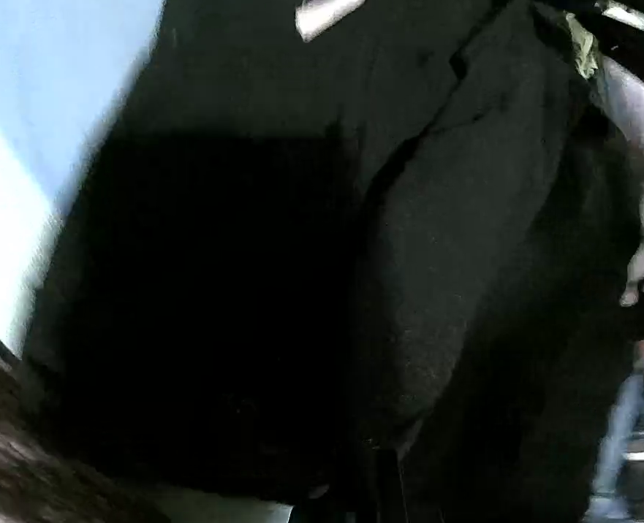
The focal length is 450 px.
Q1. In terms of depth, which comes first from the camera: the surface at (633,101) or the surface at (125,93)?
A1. the surface at (125,93)

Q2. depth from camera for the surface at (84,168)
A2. 15.0 cm

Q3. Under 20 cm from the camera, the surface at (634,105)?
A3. no

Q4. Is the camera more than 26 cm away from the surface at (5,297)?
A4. no

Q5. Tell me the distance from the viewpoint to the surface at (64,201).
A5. 14.5 cm

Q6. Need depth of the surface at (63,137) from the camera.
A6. 14.7 cm

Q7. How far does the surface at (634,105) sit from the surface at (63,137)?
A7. 48.2 cm

